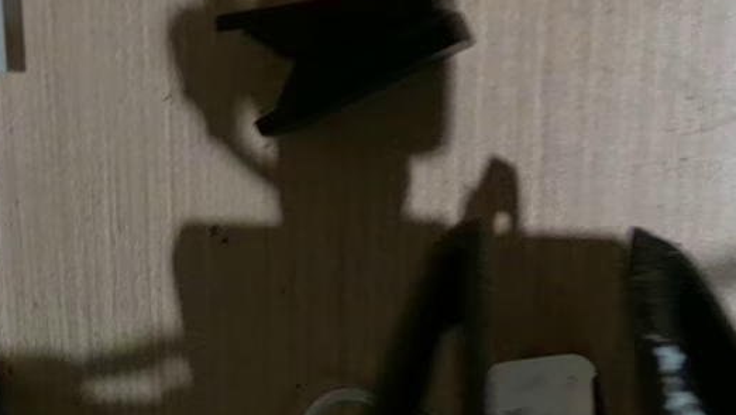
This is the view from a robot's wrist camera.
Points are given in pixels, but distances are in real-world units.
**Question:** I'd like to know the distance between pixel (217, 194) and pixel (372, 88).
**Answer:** 6.5 centimeters

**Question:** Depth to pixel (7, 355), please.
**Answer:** 30.0 centimeters

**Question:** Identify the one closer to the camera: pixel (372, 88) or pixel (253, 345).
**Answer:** pixel (372, 88)

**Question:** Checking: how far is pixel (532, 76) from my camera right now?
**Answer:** 23.5 centimeters

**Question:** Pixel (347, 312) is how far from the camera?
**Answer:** 25.7 centimeters

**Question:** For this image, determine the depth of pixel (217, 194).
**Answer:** 26.8 centimeters

